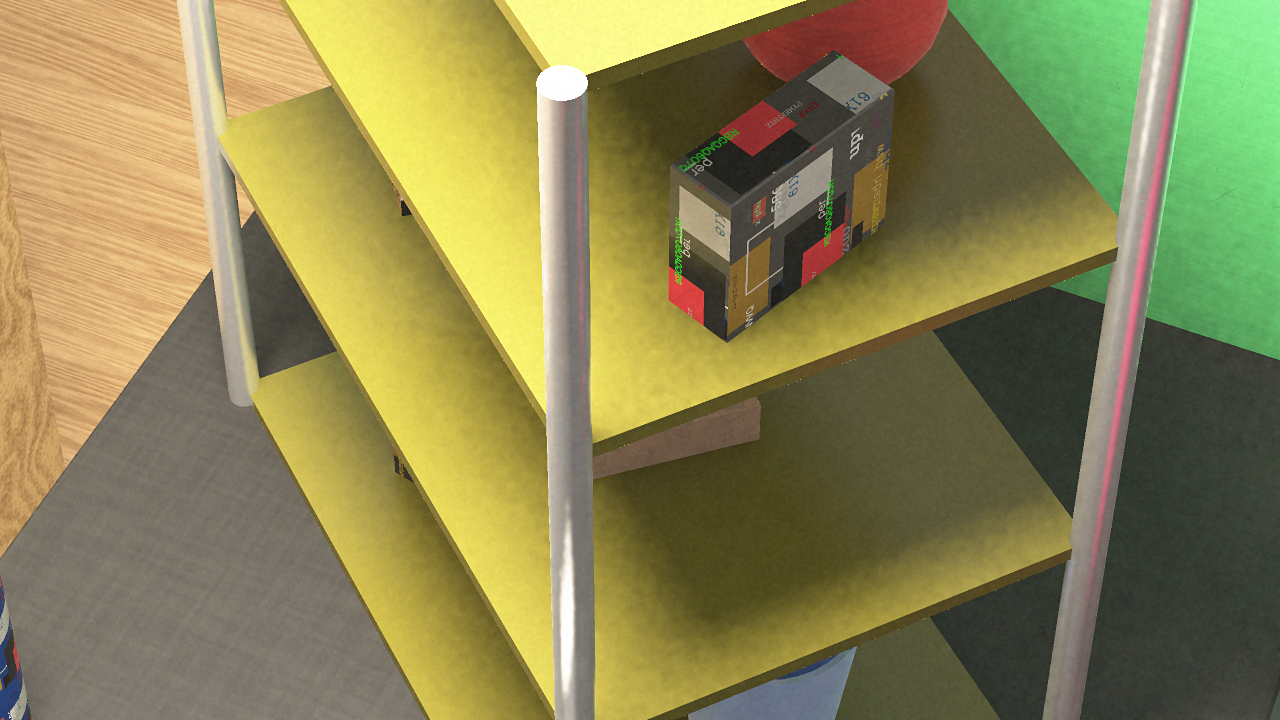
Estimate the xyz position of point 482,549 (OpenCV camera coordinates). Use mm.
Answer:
(-64, 77, 1406)

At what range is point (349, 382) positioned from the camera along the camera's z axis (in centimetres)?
170.3

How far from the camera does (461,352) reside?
1478 millimetres

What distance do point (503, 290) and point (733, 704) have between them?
29.3 centimetres

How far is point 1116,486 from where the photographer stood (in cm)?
137.6

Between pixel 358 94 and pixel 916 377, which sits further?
pixel 916 377

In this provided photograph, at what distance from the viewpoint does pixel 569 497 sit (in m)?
1.214

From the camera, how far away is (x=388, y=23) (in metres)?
1.353

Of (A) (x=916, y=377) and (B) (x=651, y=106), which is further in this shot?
(A) (x=916, y=377)

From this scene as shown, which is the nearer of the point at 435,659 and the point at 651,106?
the point at 651,106

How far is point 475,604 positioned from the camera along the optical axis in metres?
1.612

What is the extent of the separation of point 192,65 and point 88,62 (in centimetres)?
162.0

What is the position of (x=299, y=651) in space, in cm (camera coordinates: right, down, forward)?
(-15.8, 13.5, 160.3)

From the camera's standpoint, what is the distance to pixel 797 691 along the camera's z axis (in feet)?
4.813

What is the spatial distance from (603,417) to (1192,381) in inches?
22.59

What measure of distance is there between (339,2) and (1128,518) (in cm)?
50.9

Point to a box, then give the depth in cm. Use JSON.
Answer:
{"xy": [779, 194], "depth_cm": 120.8}

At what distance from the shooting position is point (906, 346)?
1.480 metres
